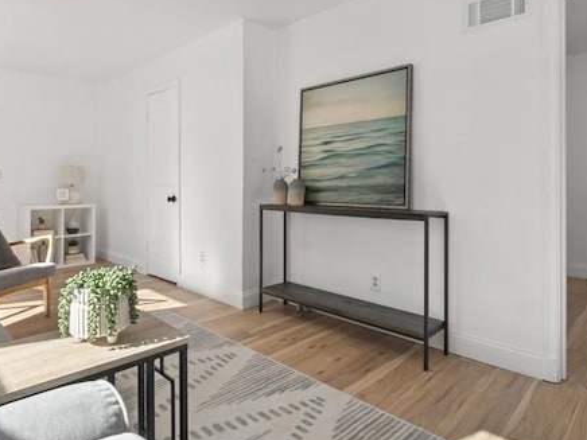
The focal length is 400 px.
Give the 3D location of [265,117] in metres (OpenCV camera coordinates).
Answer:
(-0.25, -0.91, 3.50)

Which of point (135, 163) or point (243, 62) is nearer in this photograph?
point (243, 62)

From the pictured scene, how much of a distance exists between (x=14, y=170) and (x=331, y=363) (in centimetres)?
463

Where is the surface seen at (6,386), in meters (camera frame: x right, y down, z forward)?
(-0.70, 0.41, 0.98)

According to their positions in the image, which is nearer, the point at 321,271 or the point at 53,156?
the point at 321,271

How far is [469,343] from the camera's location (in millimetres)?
2529

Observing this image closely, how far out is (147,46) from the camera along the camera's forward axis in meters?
3.97

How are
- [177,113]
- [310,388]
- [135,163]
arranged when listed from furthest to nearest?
[135,163] → [177,113] → [310,388]

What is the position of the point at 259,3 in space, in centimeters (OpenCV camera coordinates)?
(-27, -168, 303)

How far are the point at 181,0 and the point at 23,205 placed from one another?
349cm

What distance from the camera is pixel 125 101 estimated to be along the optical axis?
4.91 meters

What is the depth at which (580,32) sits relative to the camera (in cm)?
380

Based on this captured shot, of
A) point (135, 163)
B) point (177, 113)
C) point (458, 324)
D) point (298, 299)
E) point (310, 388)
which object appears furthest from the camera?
point (135, 163)

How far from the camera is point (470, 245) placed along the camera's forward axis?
2506mm

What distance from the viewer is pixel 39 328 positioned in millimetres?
2933

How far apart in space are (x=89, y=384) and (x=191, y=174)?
330 centimetres

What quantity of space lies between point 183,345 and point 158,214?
11.2ft

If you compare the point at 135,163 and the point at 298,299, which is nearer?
the point at 298,299

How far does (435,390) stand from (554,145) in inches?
56.9

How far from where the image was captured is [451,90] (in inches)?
99.4

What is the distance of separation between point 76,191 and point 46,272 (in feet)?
8.76

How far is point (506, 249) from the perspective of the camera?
2365mm

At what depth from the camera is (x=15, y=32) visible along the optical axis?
140 inches
